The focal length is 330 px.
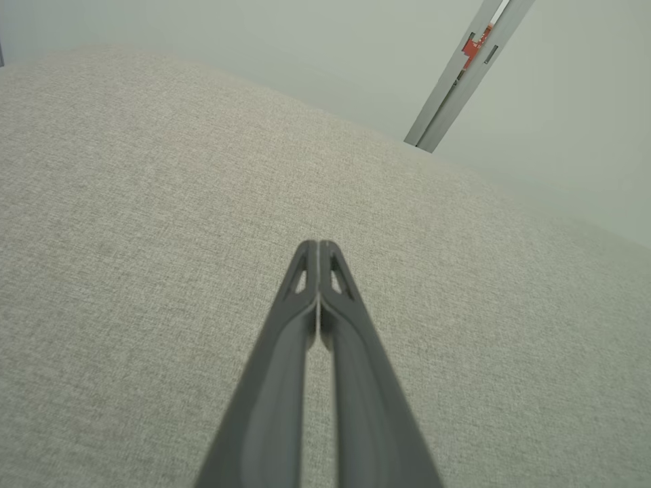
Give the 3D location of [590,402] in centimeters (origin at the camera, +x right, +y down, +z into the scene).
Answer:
(18.2, 10.9, 23.0)

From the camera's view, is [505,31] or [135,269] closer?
[135,269]

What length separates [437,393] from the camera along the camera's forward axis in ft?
0.638

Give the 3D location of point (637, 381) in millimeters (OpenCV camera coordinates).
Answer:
(245, 109, 262)

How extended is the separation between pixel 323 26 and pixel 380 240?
1.820 ft

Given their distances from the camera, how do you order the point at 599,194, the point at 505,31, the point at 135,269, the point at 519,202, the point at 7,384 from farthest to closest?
the point at 599,194 > the point at 505,31 > the point at 519,202 > the point at 135,269 > the point at 7,384

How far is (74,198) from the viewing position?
0.620 feet

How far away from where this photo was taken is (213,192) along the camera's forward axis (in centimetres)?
23.3

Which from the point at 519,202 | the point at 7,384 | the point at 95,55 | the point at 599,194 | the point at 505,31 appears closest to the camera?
the point at 7,384

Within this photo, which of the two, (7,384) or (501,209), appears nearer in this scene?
(7,384)

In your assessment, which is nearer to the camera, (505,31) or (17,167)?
(17,167)

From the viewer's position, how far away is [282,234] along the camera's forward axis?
0.229 meters

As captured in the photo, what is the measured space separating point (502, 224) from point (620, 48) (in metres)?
0.560

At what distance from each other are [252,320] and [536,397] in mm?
187

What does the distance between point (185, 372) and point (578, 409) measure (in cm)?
24.9

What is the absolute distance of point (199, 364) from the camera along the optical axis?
0.158 m

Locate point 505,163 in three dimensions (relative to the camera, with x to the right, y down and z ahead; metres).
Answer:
(0.419, -0.188, 0.774)

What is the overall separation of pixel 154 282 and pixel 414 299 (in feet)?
0.544

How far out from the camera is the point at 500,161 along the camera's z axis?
0.773m

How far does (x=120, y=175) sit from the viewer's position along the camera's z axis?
0.214m

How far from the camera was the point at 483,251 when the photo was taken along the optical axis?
30.4 cm

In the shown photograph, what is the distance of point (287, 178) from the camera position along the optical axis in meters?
0.274

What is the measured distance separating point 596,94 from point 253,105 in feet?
2.343
